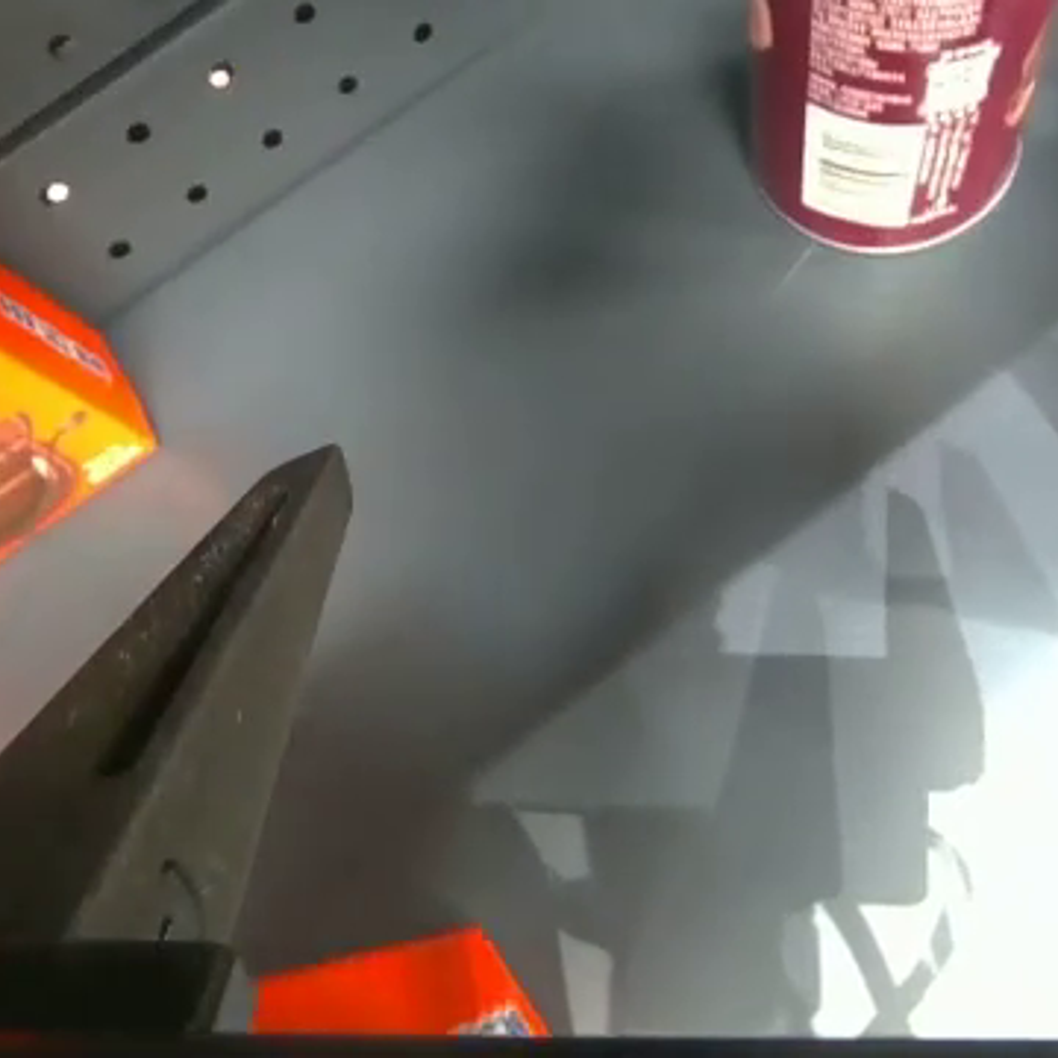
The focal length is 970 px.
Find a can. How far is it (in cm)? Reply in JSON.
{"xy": [891, 98], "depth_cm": 17.6}
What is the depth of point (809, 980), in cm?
18.2
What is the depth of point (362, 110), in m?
0.26
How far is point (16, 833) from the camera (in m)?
0.07
